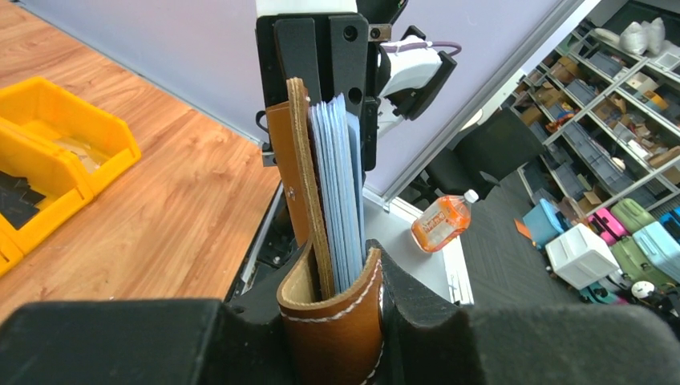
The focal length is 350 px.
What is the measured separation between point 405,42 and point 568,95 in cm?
585.4

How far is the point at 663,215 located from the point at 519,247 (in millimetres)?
1414

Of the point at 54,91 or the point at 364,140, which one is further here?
the point at 54,91

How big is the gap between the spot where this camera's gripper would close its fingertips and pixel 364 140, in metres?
0.10

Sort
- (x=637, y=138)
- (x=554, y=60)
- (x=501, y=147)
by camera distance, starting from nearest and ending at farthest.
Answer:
1. (x=501, y=147)
2. (x=637, y=138)
3. (x=554, y=60)

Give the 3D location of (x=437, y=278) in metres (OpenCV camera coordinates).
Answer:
(0.238, 0.216, 0.903)

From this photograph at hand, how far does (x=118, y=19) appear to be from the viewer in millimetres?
794

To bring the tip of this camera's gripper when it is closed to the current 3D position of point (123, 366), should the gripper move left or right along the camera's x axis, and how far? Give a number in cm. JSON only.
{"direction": "left", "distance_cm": 1.9}

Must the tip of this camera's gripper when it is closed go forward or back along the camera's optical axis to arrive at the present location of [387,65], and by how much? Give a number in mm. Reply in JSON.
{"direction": "forward", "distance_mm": 233}

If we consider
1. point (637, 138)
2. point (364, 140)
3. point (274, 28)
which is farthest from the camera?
point (637, 138)

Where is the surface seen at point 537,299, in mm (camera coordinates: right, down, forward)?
(1671, 902, 2995)

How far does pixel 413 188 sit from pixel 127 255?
8.082 feet

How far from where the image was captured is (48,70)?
2.139 ft

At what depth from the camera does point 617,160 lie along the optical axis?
4052 mm

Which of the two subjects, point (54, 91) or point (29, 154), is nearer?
point (29, 154)

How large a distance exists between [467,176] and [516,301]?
3.644 feet

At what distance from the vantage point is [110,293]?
465 mm

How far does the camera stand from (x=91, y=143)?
589mm

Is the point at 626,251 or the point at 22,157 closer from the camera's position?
the point at 22,157

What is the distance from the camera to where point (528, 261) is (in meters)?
3.42

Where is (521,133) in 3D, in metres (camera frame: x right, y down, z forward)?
(1.259, -0.448, 2.470)

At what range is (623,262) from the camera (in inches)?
134.99

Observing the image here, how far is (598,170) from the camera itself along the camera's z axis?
162.90 inches

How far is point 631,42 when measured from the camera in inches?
171.38

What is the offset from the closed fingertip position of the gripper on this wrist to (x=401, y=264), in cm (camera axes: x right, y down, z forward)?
(13.8, 15.1, 71.2)

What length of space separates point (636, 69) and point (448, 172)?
3.72m

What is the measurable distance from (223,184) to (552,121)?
5.64 m
